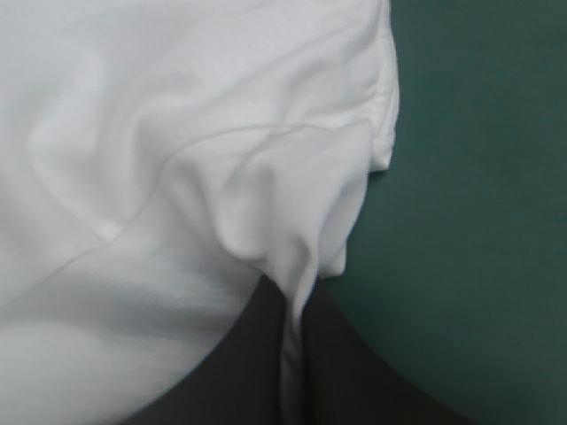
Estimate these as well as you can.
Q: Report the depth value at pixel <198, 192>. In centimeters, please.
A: 13.6 cm
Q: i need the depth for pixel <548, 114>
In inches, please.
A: 5.6 in
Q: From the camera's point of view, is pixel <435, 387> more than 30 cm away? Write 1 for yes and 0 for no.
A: 0
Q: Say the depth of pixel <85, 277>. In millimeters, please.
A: 129 mm
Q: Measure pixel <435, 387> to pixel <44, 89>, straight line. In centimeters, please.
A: 15.7 cm
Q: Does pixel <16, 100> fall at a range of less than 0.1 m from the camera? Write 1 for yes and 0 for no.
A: 0
